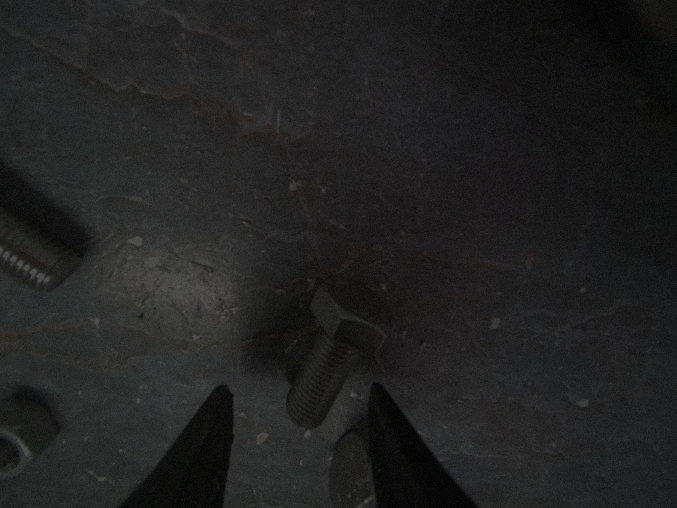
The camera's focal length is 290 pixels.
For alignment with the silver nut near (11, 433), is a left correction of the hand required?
yes
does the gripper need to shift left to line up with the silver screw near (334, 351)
no
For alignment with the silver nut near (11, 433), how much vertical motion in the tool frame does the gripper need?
down: 1.8 centimetres
